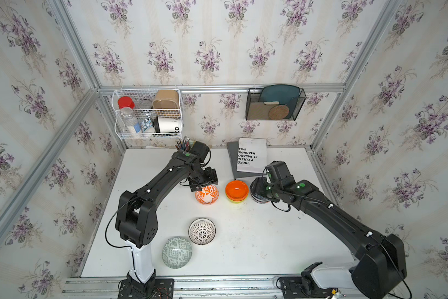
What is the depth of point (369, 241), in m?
0.43
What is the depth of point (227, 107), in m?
1.08
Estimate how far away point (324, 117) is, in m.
1.11
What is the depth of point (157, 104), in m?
0.91
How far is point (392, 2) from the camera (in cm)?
71.4
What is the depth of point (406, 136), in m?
0.70
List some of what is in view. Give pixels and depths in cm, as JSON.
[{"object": "brown white patterned bowl", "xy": [202, 231], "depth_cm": 87.7}, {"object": "lime green bowl", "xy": [234, 202], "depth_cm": 97.7}, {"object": "green grey patterned bowl", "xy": [177, 251], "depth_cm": 82.9}, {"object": "white wire basket", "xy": [141, 114], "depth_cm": 95.5}, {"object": "round cork coaster", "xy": [276, 112], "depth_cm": 99.0}, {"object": "grey book", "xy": [233, 147], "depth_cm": 125.2}]
